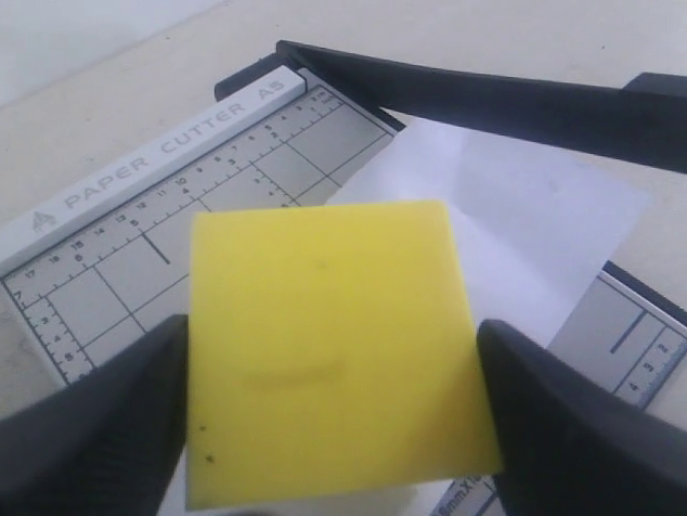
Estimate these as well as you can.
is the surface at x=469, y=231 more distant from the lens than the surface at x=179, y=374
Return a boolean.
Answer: True
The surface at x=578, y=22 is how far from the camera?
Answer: 35.9 centimeters
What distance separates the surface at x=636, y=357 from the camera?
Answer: 18.9 centimeters
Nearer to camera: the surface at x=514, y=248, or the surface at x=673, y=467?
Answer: The surface at x=673, y=467
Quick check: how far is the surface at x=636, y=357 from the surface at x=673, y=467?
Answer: 14.2 centimeters
